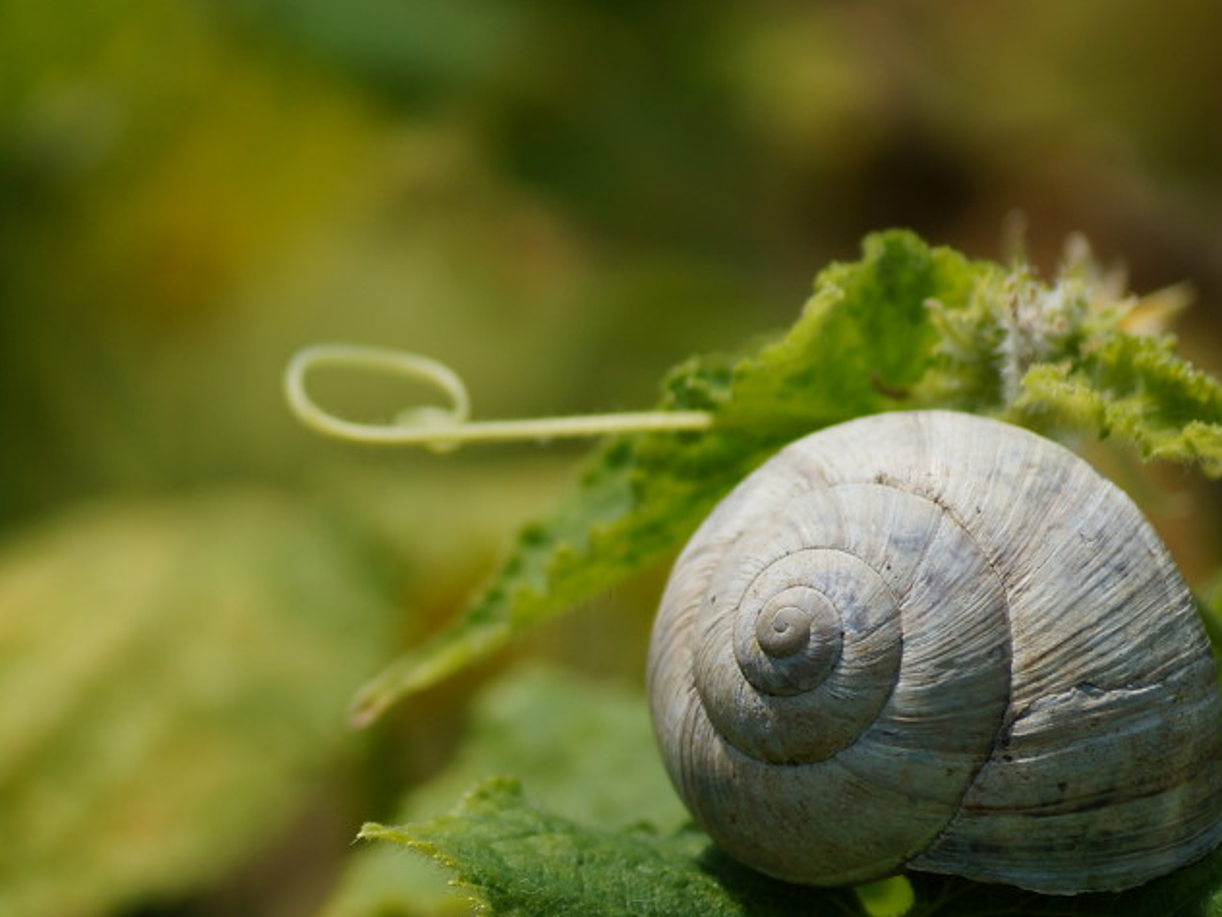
distance camera the green leaf near 857,374
[cm]
Approx. 18.7 centimeters
What's the spatial distance between the green leaf near 857,374 and the snail shell near 940,668? [cm]
Approx. 2.6 centimeters
Tell me how far it is between the point at 960,500 and the point at 561,734. [cm]
Approx. 6.1 centimeters
Taking 10 centimeters as the threshold, is the snail shell beyond it from the camera? Write 1 for yes and 0 for no.
1
need distance the point at 764,589 to the point at 929,575
[cm]
Approx. 1.0 centimeters
Would you say the point at 561,734 or the point at 764,589 is farther from the camera?
The point at 561,734
Where along the depth axis is the point at 929,575, counting from the camera? [cm]
Approx. 17.0 centimeters
